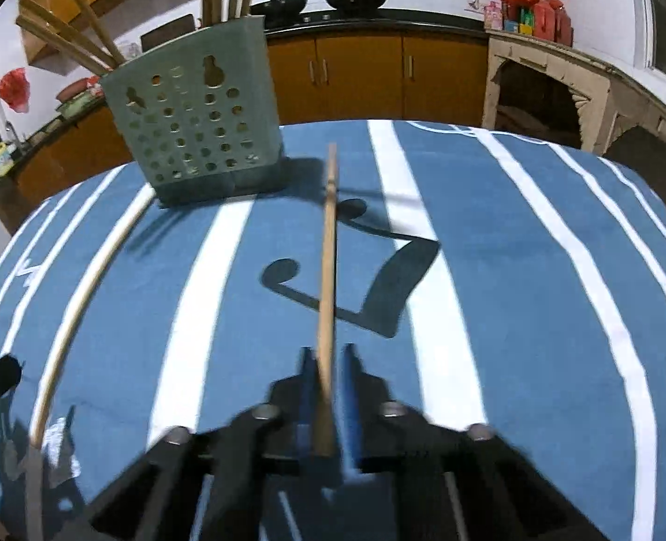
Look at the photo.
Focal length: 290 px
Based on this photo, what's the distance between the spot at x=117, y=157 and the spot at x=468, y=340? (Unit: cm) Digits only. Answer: 194.9
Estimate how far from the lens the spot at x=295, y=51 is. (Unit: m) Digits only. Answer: 0.980
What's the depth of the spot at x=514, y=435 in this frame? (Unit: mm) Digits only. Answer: 93
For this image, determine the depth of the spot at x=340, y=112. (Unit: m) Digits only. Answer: 1.221
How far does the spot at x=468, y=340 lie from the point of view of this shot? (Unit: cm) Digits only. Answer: 12.8
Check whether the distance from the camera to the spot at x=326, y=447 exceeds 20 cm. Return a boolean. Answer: false
